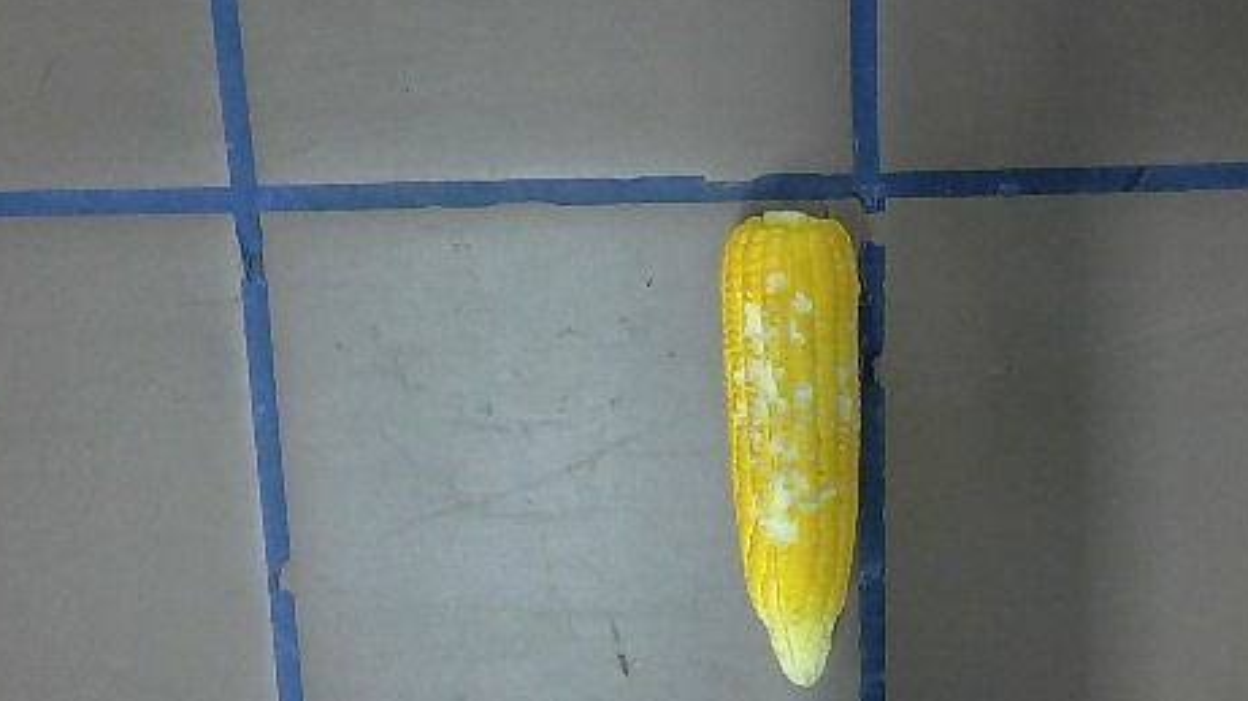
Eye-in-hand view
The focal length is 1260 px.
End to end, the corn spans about 178 mm.
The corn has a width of 45 mm.
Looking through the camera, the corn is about 432 mm away.
